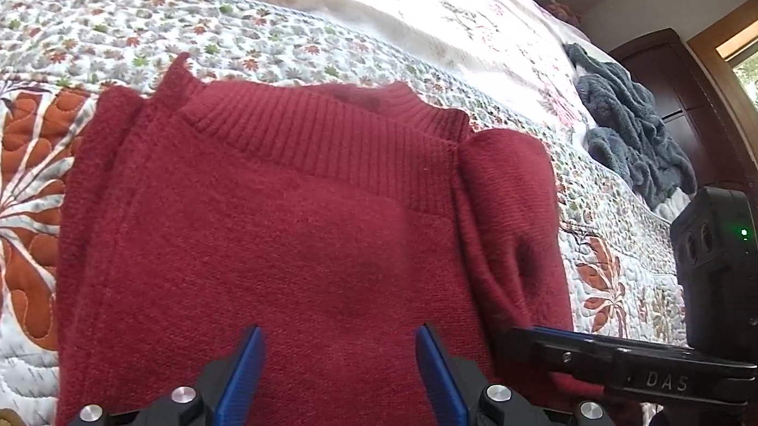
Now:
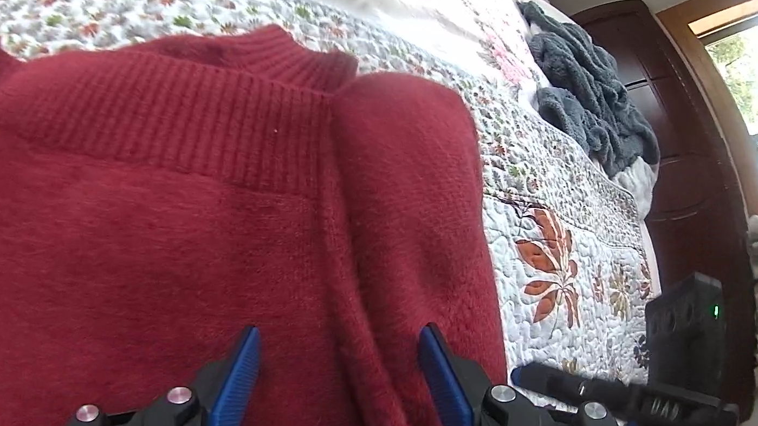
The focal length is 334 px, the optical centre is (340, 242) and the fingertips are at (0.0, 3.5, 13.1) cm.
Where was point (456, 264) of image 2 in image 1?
[542, 270]
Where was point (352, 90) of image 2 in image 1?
[474, 143]
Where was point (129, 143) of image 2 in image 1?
[332, 166]
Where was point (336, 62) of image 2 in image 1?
[455, 118]
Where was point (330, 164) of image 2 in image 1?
[463, 196]
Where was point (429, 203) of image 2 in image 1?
[528, 226]
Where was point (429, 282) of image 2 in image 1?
[524, 280]
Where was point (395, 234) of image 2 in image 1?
[509, 246]
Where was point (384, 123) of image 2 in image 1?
[498, 168]
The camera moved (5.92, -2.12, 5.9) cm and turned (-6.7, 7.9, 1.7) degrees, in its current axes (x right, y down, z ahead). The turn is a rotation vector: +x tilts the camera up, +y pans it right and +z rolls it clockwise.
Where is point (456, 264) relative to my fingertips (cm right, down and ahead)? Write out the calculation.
In image 1: (542, 270)
Lens distortion: too large to triangulate
Depth by eye ≈ 14.8 cm
Right of the camera ≈ 5.4 cm
Down from the camera ≈ 1.0 cm
Offset = (right, down, depth) - fingertips = (5.4, 1.0, 14.8) - (0.0, 3.5, 13.1) = (5.4, -2.5, 1.7) cm
Between the fingers? no
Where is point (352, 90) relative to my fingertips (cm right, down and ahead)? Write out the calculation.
In image 1: (474, 143)
Lens distortion: too large to triangulate
Depth by eye ≈ 16.8 cm
Right of the camera ≈ 0.7 cm
Down from the camera ≈ -8.2 cm
Offset = (right, down, depth) - fingertips = (0.7, -8.2, 16.8) - (0.0, 3.5, 13.1) = (0.7, -11.7, 3.7) cm
Between the fingers? no
